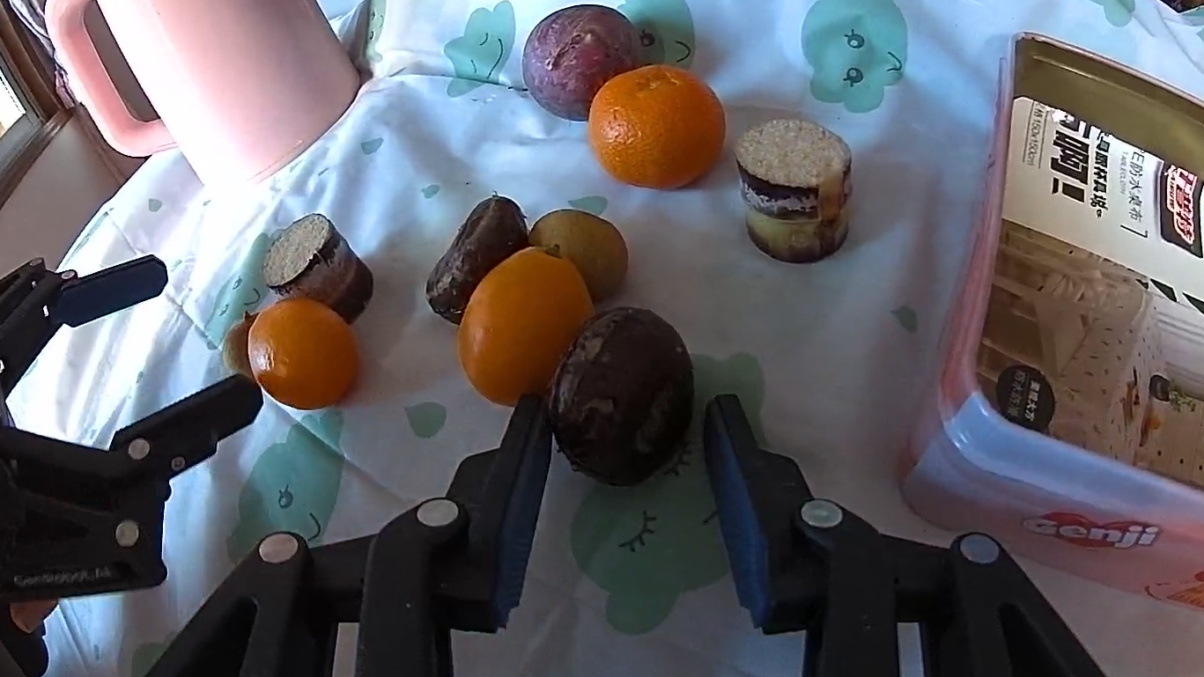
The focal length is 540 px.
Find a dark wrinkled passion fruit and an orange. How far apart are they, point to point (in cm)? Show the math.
Dark wrinkled passion fruit: pixel (623, 393), depth ≈ 10.5 cm
Orange: pixel (523, 326), depth ≈ 12.5 cm
Offset across the image ≈ 2.6 cm
Depth offset = 12.5 - 10.5 = 2.0 cm
Straight-line distance = sqrt(offset across the image^2 + depth offset^2) = sqrt(2.6^2 + 2.0^2) = 3.3 cm
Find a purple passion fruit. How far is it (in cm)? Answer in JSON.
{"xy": [580, 62], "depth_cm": 19.4}
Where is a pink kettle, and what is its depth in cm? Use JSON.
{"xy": [191, 13], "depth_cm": 20.5}
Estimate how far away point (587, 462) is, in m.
0.106
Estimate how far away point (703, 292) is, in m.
0.155
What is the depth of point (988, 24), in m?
0.161
